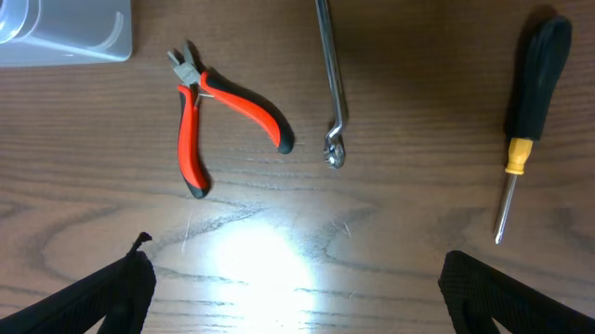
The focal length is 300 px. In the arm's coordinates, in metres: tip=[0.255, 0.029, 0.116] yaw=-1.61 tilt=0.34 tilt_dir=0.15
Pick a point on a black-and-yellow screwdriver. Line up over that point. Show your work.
Black-and-yellow screwdriver: pixel (548, 49)
Going straight down, the gripper lands at: (307, 196)
Offset right in the picture ~ 0.148 m
Offset up in the picture ~ 0.098 m
Picture right, in the arm's axes = (cos(yaw), sin(yaw)) = (cos(-1.61), sin(-1.61)) = (-0.039, -0.999)
Picture up, in the arm's axes = (-sin(yaw), cos(yaw)) = (0.999, -0.039)
Move = offset right * picture right + offset up * picture up = 0.148 * (-0.039, -0.999) + 0.098 * (0.999, -0.039) = (0.092, -0.152) m
New position = tip + move = (0.255, 0.029) + (0.092, -0.152) = (0.347, -0.123) m
Length of the move = sqrt(0.092**2 + (-0.152)**2) = 0.178 m
Lined up already (within 0.02 m)? 0.178 >= 0.02, so no
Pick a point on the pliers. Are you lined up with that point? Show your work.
Pliers: pixel (199, 77)
Going straight down, the gripper lands at: (307, 196)
Offset right in the picture ~ -0.075 m
Offset up in the picture ~ 0.085 m
Picture right, in the arm's axes = (cos(yaw), sin(yaw)) = (cos(-1.61), sin(-1.61)) = (-0.039, -0.999)
Picture up, in the arm's axes = (-sin(yaw), cos(yaw)) = (0.999, -0.039)
Move = offset right * picture right + offset up * picture up = -0.075 * (-0.039, -0.999) + 0.085 * (0.999, -0.039) = (0.088, 0.072) m
New position = tip + move = (0.255, 0.029) + (0.088, 0.072) = (0.343, 0.101) m
Length of the move = sqrt(0.088**2 + 0.072**2) = 0.114 m
Lined up (within 0.02 m)? 0.114 >= 0.02, so no
